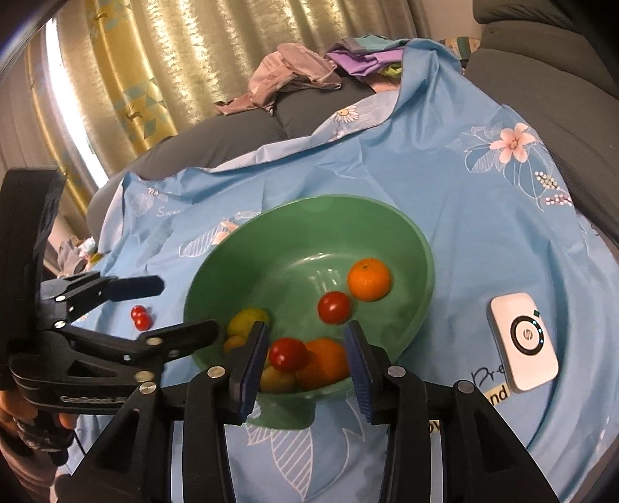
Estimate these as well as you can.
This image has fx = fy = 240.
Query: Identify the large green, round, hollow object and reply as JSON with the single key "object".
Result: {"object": "bowl"}
Query: Quick one: depth of pixel column 265, row 119 in mm? Leave out the unit.
Result: 547
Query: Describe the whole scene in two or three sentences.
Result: A green bowl holding several round fruits and tomatoes sits on a blue floral cloth spread over dark grey cushioned furniture. Black gripper parts reach in from the left and bottom, and a small white device lies to the right. Crumpled clothes and shiny gold patterned curtains are in the background.
Query: What's the spatial distance between the blue floral sheet at column 387, row 186 and pixel column 488, row 125 in mm? Leave out the unit.
Result: 330
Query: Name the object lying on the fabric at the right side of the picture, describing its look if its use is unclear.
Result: White rounded device with a black ring
Query: Is the blue floral sheet at column 387, row 186 farther from the camera than pixel column 210, row 320, or is it the other way around?
Result: blue floral sheet at column 387, row 186
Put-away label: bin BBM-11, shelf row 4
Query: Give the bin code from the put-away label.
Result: BBM-11
